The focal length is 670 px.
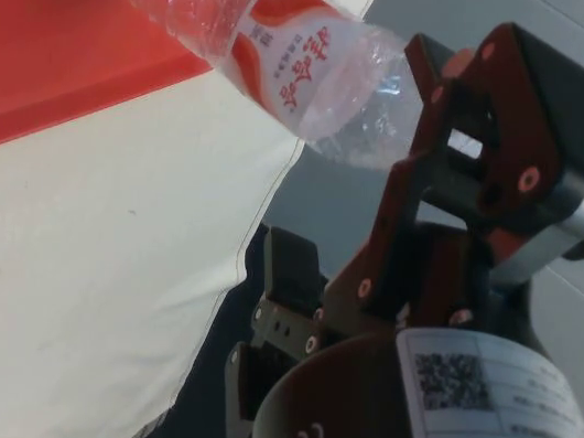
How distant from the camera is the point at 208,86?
54.2 centimetres

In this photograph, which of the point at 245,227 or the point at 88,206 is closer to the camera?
the point at 88,206

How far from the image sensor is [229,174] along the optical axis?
69.5cm

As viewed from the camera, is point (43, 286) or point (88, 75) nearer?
point (88, 75)

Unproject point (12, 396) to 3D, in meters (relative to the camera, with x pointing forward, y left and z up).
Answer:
(0.638, 0.268, -0.171)

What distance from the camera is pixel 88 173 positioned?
1.604 feet

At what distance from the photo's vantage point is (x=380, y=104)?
0.935ft

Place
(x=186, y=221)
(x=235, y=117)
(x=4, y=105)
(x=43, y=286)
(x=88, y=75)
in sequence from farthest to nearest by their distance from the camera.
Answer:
(x=186, y=221) > (x=235, y=117) > (x=43, y=286) > (x=88, y=75) > (x=4, y=105)

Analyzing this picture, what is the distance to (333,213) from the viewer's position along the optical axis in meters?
1.613

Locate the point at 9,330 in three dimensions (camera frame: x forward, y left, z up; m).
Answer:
(0.548, 0.233, -0.092)

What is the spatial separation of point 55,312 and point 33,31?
1.022 feet

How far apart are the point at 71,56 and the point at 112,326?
1.297 feet

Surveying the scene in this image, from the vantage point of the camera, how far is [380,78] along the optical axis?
28.3 centimetres

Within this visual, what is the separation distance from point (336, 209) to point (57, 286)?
108.3 cm

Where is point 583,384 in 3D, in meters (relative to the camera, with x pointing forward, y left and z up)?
(1.373, -0.588, -0.335)

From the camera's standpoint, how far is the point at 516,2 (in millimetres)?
1249

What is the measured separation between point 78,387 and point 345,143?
0.579m

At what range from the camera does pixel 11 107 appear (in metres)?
0.376

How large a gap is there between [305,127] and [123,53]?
0.180 meters

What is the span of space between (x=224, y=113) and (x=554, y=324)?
1.022m

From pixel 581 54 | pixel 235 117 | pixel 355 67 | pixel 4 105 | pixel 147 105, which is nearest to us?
pixel 355 67

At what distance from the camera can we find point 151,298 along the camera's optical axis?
2.460 feet

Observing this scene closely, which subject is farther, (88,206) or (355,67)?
(88,206)
